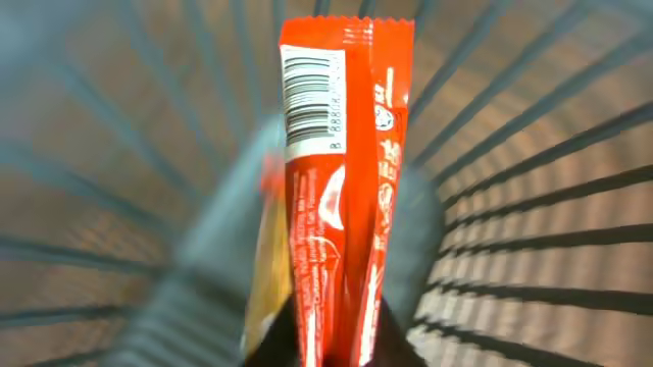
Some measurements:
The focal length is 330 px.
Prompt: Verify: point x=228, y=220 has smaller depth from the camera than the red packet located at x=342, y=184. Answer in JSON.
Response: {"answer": false}

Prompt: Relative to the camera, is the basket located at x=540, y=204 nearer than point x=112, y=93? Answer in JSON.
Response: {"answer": false}

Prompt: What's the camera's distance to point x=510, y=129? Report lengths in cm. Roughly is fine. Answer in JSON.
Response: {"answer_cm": 24}

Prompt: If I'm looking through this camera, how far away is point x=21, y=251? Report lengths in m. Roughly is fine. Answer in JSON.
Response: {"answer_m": 0.16}

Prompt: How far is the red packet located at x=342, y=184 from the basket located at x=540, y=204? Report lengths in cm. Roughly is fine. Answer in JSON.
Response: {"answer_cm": 23}

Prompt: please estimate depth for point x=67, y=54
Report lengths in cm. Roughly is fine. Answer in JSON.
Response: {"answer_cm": 14}

